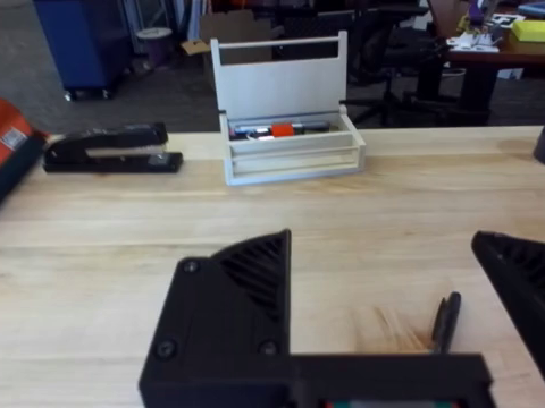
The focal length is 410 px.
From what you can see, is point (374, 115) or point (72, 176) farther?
point (374, 115)

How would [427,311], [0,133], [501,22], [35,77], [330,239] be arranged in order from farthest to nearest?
[35,77], [501,22], [0,133], [330,239], [427,311]

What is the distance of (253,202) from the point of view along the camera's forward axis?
1.671 feet

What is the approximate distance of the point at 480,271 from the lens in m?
0.397

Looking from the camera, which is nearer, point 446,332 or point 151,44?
point 446,332

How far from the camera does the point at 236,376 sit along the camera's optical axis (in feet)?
0.318

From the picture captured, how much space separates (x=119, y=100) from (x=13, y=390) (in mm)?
3264

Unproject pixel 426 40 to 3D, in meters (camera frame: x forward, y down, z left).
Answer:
(2.287, -0.917, -0.862)

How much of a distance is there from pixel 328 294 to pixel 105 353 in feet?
0.649

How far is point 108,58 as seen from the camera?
10.991 feet

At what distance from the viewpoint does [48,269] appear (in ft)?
1.407

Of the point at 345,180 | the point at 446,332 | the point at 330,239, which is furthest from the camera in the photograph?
the point at 345,180

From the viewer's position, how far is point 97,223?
486 millimetres

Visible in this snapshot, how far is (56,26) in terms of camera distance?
2.996 metres

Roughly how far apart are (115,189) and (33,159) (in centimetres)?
15.4

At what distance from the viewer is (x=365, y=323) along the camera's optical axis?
1.162 ft

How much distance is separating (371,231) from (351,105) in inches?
99.67

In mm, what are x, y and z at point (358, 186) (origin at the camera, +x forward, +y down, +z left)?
(527, -23, -111)

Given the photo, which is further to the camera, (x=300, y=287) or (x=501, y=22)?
(x=501, y=22)

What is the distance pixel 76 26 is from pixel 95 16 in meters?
0.230

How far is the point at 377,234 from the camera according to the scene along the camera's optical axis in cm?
45.0

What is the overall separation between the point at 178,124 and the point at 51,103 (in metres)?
1.132

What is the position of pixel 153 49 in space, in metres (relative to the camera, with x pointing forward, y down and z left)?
(3.879, -1.429, 1.090)
